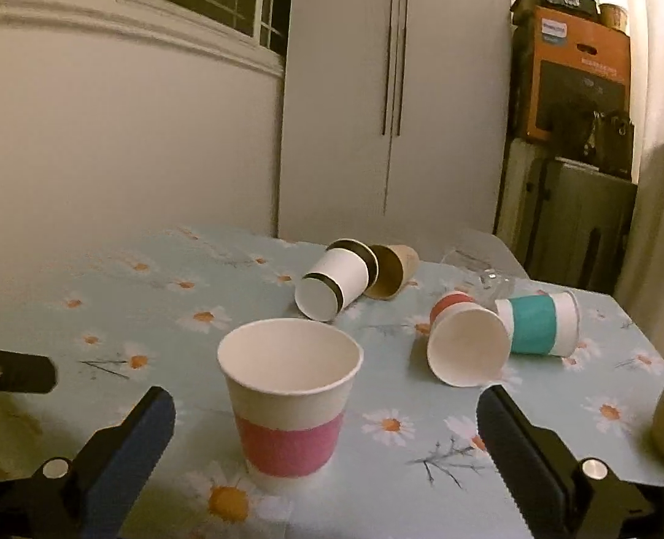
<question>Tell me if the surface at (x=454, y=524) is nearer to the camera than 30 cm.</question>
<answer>yes</answer>
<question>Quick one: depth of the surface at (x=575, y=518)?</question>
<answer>about 5.3 cm</answer>
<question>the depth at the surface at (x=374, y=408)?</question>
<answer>about 28.3 cm</answer>
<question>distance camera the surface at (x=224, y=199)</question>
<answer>about 138.1 cm</answer>
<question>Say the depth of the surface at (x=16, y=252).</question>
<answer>about 55.3 cm</answer>
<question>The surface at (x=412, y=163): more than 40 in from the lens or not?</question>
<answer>yes</answer>
